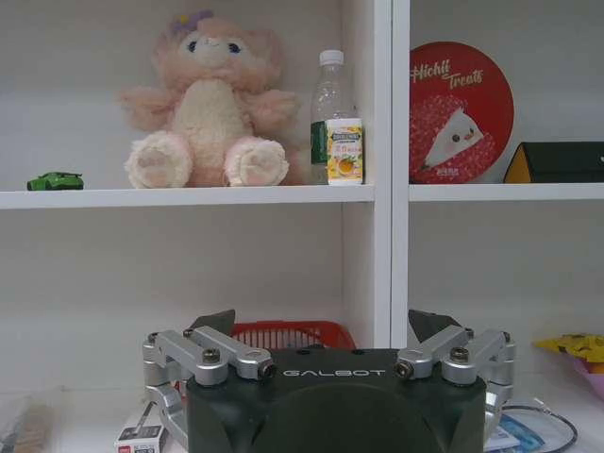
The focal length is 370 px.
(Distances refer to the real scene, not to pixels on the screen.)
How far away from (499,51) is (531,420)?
22.74 inches

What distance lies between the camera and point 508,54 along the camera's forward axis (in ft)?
2.05

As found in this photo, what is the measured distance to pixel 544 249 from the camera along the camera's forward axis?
26.14 inches

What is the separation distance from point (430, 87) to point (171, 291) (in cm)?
53.3

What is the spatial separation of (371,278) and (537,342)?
462mm

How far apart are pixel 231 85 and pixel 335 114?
15.8 centimetres

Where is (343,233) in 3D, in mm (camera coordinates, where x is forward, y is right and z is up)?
(622, 68, -3)

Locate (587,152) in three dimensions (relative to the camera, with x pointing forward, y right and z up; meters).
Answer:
(0.563, 0.434, 0.122)

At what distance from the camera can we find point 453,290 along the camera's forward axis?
66.5cm

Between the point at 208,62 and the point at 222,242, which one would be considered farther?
the point at 222,242

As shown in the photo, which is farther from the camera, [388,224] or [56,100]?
[56,100]

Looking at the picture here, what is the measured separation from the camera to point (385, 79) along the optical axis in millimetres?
391

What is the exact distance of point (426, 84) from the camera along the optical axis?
553mm

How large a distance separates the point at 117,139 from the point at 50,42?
0.594 feet

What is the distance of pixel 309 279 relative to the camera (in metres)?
0.65

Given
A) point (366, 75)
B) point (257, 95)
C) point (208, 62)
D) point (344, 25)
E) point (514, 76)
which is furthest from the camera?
point (514, 76)

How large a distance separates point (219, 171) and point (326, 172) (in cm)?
14.1

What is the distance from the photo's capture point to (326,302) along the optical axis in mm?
656

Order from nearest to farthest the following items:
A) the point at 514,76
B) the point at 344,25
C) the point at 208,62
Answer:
the point at 208,62
the point at 344,25
the point at 514,76

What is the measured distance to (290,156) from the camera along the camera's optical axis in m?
0.55

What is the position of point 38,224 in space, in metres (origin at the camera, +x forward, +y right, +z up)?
(0.620, -0.445, 0.013)

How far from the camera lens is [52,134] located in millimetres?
607

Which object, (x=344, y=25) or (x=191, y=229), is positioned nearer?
(x=344, y=25)
